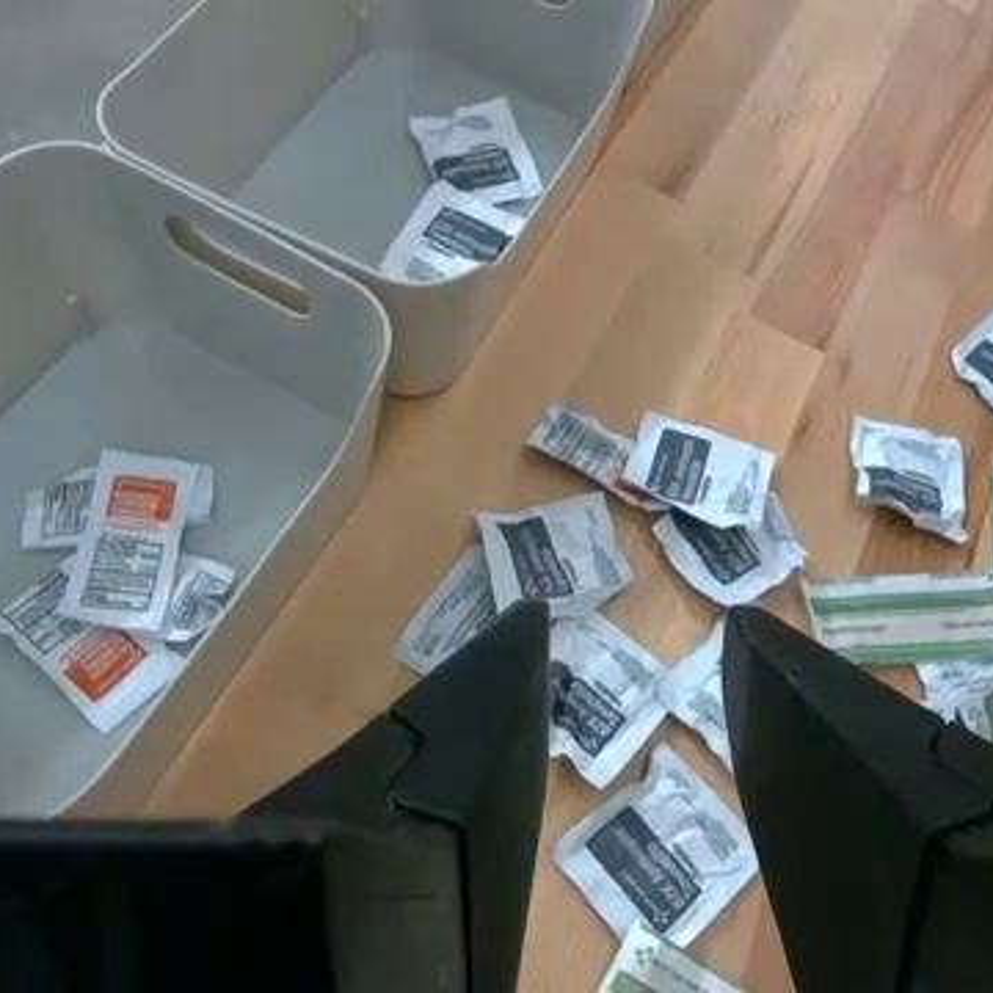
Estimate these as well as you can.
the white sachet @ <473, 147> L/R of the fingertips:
Left.
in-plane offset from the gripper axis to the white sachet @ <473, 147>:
5.5 centimeters left, 6.9 centimeters up.
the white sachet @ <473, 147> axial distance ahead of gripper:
33.9 centimeters.
